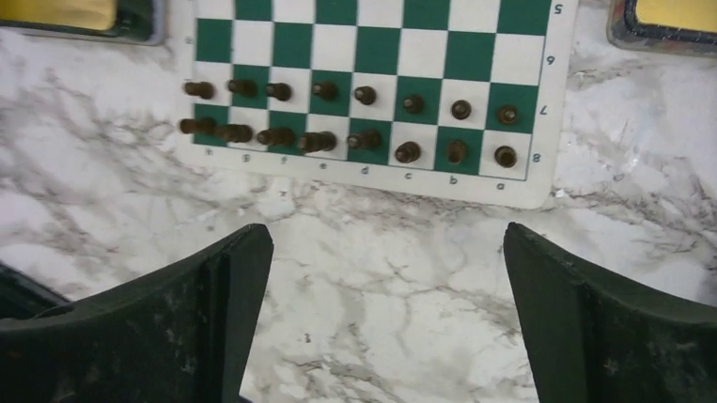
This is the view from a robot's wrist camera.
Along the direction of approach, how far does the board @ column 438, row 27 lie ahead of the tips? Approximately 21.5 cm.
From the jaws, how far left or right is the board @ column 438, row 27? 3.5 cm to the right.
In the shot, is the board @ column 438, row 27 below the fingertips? No.
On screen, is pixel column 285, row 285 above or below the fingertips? Below.
